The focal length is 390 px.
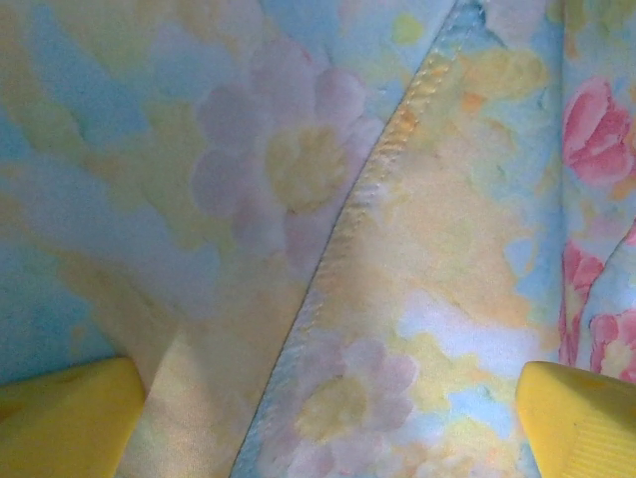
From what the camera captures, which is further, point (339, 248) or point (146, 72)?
point (339, 248)

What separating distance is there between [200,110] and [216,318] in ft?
0.155

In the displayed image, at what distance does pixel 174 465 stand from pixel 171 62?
0.094 meters

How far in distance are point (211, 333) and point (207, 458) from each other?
33mm

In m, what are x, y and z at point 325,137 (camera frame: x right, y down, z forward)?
(0.002, -0.024, 0.093)

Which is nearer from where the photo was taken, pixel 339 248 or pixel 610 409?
pixel 610 409

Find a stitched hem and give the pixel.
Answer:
(388,160)

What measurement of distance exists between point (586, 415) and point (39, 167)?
11.3 centimetres

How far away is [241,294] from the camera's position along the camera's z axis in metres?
0.094

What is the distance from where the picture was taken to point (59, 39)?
0.237ft

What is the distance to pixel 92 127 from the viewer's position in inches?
3.06

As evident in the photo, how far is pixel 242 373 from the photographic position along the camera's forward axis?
0.320 ft

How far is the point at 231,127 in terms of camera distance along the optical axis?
86 millimetres

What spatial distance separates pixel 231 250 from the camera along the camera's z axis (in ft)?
0.298

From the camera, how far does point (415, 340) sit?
0.366 feet

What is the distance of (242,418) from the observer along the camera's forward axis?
10.0cm

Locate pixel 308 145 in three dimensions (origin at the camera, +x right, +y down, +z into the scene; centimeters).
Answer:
(-0.2, -2.2, 9.2)
